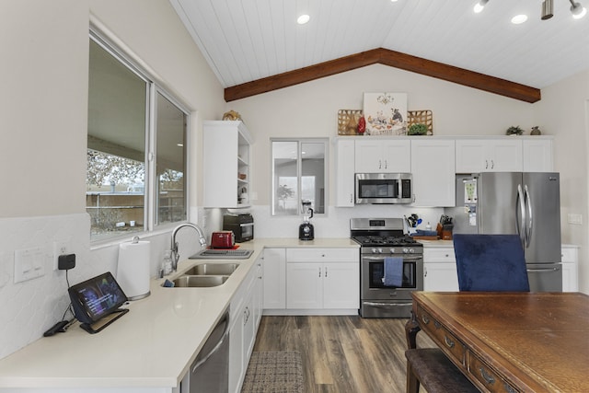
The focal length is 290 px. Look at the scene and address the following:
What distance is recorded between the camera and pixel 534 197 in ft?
10.9

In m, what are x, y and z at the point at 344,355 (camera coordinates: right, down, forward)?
(0.45, 1.42, 2.64)

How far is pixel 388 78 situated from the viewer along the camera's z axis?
418 centimetres

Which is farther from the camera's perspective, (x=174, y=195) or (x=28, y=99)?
(x=174, y=195)

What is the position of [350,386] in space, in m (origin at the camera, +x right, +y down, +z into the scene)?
(0.42, 1.42, 2.21)

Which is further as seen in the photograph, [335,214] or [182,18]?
[335,214]

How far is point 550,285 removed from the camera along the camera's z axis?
10.9 ft

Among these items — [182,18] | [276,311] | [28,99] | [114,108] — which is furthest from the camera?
[276,311]

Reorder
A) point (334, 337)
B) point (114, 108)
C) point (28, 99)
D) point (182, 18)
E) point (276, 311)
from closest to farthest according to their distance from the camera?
point (28, 99)
point (114, 108)
point (182, 18)
point (334, 337)
point (276, 311)

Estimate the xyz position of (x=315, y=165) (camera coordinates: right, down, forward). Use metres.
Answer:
(0.30, -0.45, 4.26)

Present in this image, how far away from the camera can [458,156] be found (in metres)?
3.80

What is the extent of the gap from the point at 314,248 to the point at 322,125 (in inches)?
68.9

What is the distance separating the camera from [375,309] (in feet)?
11.3

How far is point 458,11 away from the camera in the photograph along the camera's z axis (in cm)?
294

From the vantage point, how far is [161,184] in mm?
2367

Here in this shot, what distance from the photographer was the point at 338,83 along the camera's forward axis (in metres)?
4.16

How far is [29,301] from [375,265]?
311 cm

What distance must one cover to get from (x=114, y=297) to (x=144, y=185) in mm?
997

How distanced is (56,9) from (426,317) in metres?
2.27

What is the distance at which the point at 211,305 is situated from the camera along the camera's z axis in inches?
57.4

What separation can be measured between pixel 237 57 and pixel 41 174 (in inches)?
102

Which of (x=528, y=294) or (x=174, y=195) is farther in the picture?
(x=174, y=195)

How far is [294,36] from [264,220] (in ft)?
7.58
